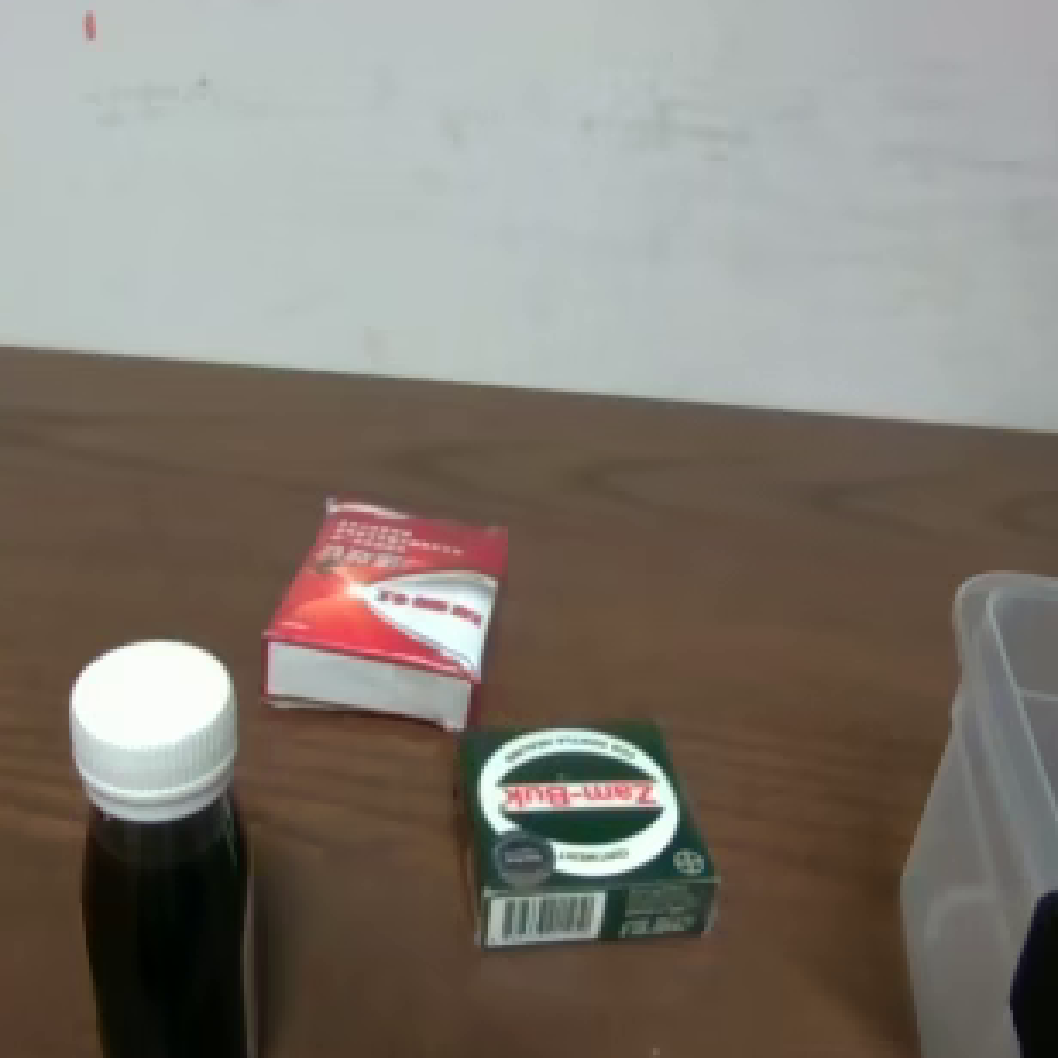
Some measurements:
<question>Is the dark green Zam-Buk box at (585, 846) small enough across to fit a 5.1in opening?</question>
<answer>yes</answer>
